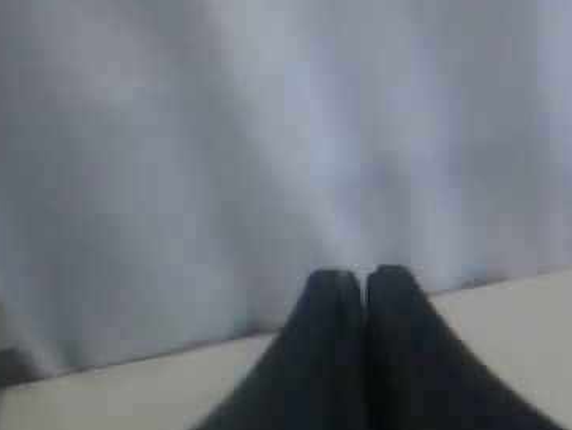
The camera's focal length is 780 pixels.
Input: In this picture, how far from the camera is the white curtain at (329, 46)?
A. 21.6 centimetres
B. 11.5 centimetres
C. 40.7 centimetres
Output: C. 40.7 centimetres
Input: Pixel (78, 90) is how far from the white curtain at (329, 46)?
A. 4.8 centimetres
B. 13.4 centimetres
C. 8.0 centimetres
D. 22.2 centimetres
Output: B. 13.4 centimetres
Input: So which is further, pixel (87, 193) or pixel (161, 35)?
A. pixel (87, 193)
B. pixel (161, 35)
Output: A. pixel (87, 193)
Input: Guess how far pixel (427, 334) is from the lens.
A. 12.9 centimetres
B. 9.2 centimetres
Output: B. 9.2 centimetres
